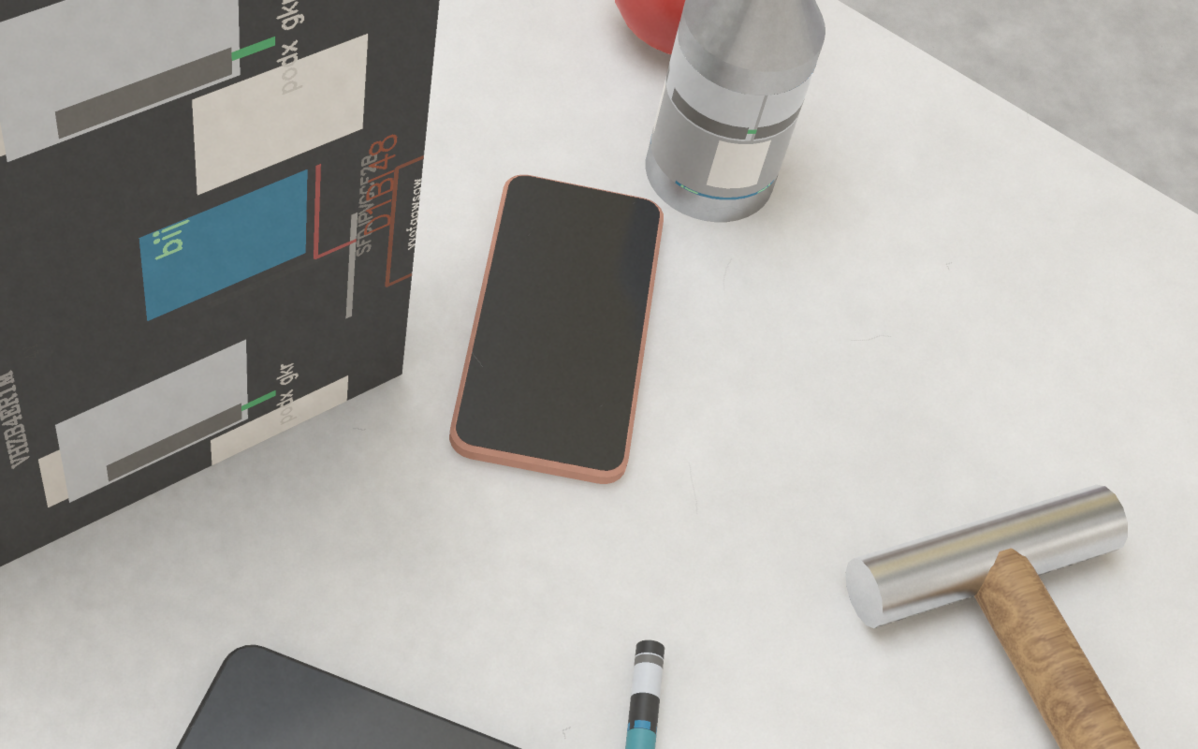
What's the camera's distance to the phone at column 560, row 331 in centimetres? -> Roughly 71.7 cm.
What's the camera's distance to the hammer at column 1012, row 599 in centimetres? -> Roughly 65.8 cm.
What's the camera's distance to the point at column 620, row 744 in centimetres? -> Roughly 62.7 cm.
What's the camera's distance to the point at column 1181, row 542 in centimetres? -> Roughly 71.3 cm.
